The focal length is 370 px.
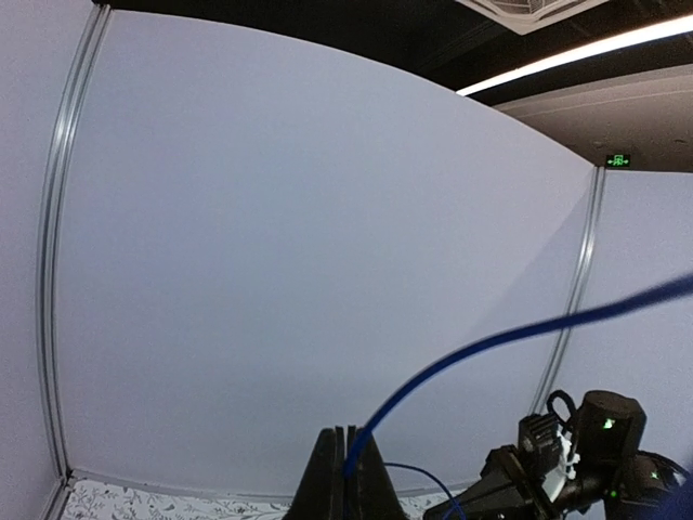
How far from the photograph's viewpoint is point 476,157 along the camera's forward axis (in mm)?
719

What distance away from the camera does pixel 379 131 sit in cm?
65.4

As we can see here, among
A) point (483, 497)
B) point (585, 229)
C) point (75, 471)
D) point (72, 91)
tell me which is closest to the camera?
point (483, 497)

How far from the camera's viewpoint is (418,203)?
0.699m

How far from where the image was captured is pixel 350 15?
3291 millimetres

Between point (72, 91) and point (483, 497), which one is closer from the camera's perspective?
point (483, 497)

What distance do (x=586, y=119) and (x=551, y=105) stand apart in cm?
34.7

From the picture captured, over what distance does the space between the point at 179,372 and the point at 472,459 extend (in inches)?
30.97

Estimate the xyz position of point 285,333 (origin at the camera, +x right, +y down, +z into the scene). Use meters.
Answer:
(-0.108, 0.144, 0.668)

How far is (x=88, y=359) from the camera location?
568 millimetres

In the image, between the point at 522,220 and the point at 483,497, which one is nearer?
the point at 483,497

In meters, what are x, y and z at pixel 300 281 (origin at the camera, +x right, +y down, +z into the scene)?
(-0.078, 0.046, 0.660)

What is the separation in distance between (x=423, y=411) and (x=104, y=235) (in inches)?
29.71

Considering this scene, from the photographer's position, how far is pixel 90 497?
516 millimetres

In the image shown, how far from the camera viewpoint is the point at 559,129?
309.0cm

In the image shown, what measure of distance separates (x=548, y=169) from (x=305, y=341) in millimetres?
682

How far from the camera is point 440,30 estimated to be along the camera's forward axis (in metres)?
3.108
